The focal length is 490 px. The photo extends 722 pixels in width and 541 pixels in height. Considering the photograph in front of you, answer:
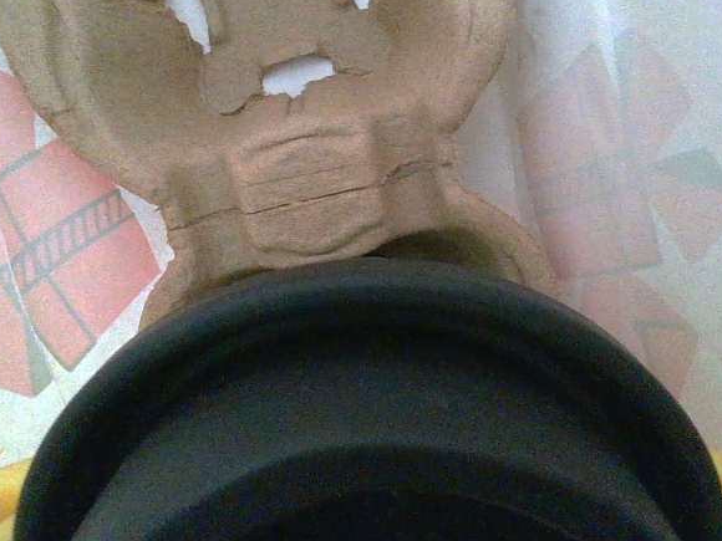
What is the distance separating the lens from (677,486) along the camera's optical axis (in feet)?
0.226

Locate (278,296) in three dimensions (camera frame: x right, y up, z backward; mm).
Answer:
(-11, -3, -64)

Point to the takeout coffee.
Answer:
[359, 414]

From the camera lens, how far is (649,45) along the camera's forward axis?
14.5 centimetres

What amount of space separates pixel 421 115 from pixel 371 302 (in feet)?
0.206

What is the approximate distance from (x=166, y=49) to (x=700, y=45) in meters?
0.155

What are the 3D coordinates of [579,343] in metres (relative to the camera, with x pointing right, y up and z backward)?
(0.029, -0.010, -0.064)

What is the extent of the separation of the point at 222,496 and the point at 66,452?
1.30 inches

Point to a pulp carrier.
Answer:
(323, 152)

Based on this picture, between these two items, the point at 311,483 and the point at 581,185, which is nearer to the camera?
the point at 311,483

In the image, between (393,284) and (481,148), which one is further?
(481,148)

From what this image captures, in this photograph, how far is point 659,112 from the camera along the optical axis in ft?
0.487

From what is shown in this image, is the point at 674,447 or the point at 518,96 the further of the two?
the point at 518,96

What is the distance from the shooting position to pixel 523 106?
148mm

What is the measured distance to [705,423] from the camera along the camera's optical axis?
0.171m

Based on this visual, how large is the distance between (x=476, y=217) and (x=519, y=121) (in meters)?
0.049

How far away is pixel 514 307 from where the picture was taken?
0.063 metres

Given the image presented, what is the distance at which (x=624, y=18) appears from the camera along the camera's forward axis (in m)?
0.143

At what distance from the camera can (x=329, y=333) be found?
6.6 centimetres
